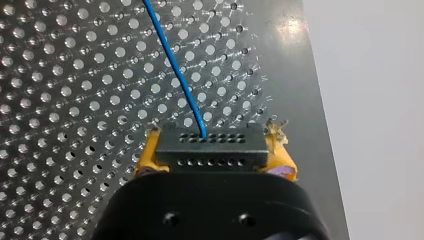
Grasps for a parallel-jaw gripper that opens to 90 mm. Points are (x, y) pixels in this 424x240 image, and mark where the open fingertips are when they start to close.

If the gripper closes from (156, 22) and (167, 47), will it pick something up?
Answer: No

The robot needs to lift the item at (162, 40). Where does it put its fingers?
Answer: [[148, 41], [176, 28]]

